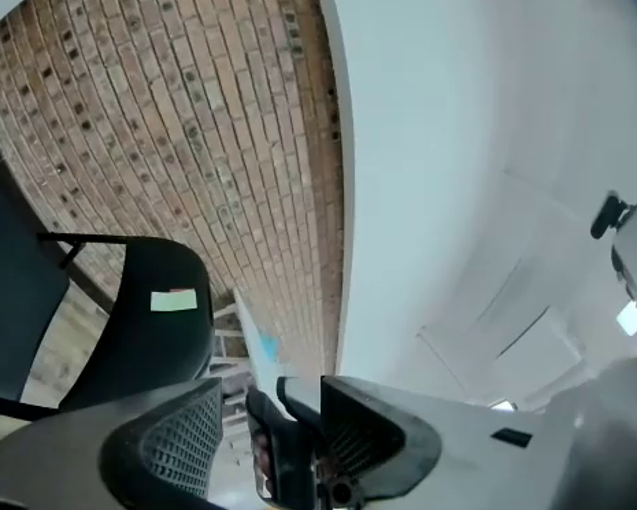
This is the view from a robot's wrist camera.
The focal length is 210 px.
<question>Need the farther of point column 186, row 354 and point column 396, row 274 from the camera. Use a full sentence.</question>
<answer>Seen from the camera, of point column 186, row 354 and point column 396, row 274 the further one is point column 396, row 274.</answer>
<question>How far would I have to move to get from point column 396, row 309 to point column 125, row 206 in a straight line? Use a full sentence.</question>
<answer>As the crow flies, point column 396, row 309 to point column 125, row 206 is 2.07 m.</answer>
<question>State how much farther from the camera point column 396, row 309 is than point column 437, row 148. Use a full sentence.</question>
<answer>Point column 396, row 309 is more remote from the camera than point column 437, row 148 by 0.87 m.</answer>
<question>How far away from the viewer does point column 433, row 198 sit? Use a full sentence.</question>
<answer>The distance between the camera and point column 433, row 198 comes out to 1.22 m.</answer>
